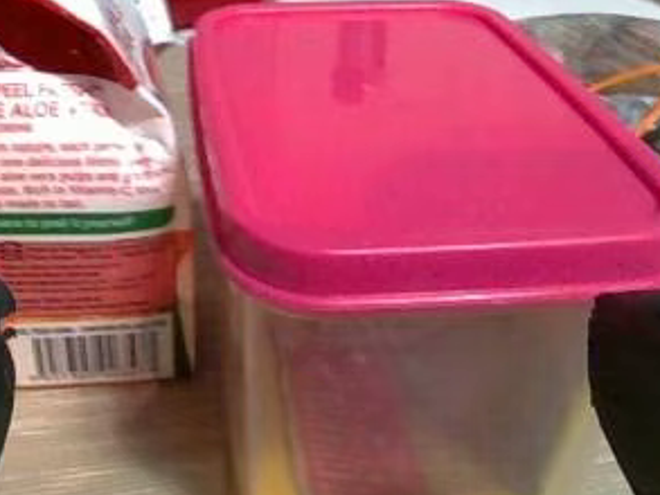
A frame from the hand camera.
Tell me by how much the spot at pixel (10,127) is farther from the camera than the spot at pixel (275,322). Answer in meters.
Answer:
0.021
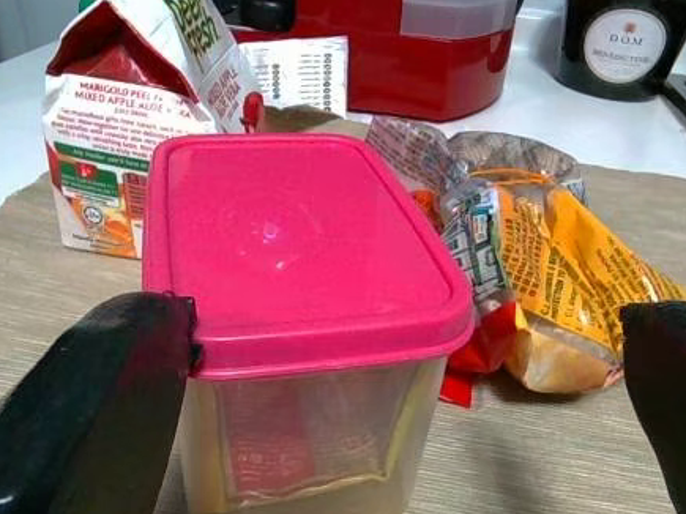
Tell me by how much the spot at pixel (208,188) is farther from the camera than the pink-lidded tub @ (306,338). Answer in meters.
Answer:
0.045
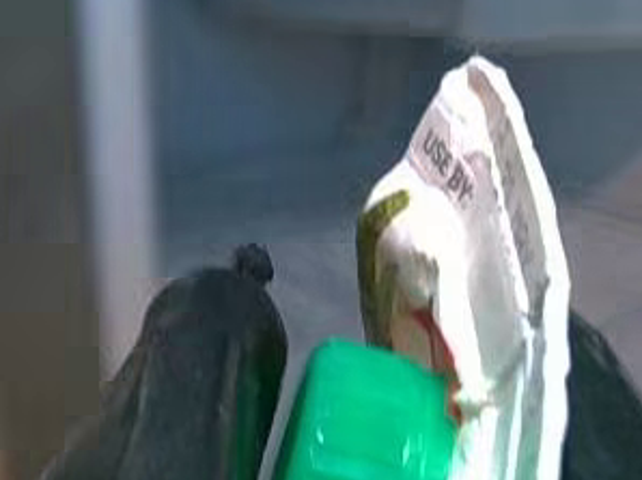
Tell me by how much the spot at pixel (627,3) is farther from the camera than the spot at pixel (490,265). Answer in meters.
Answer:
0.285
